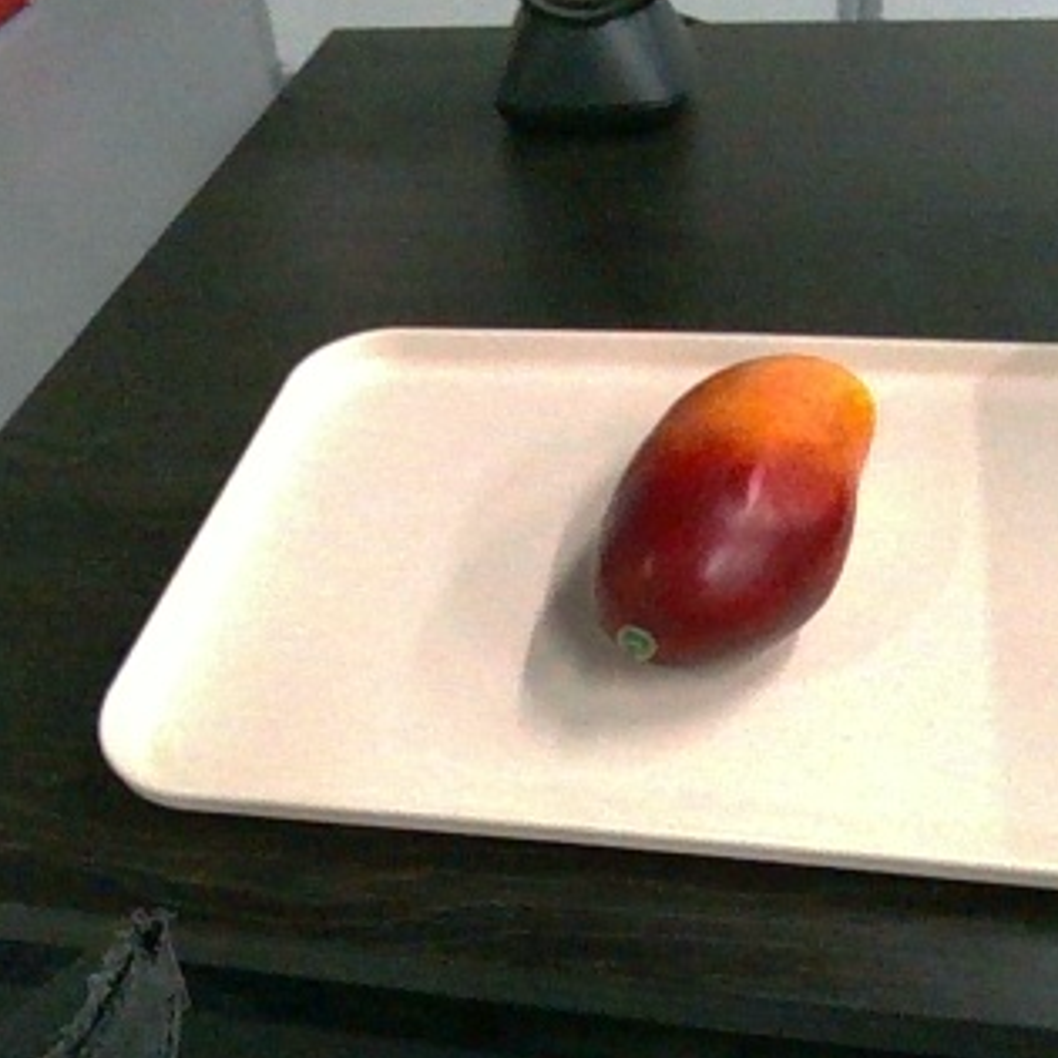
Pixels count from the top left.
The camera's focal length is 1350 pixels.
To push the mango aside, should the gripper travel along the right or left part of the frame?
right
If I poke the mango on its right side, will it slide toward the centre of the photo?
yes
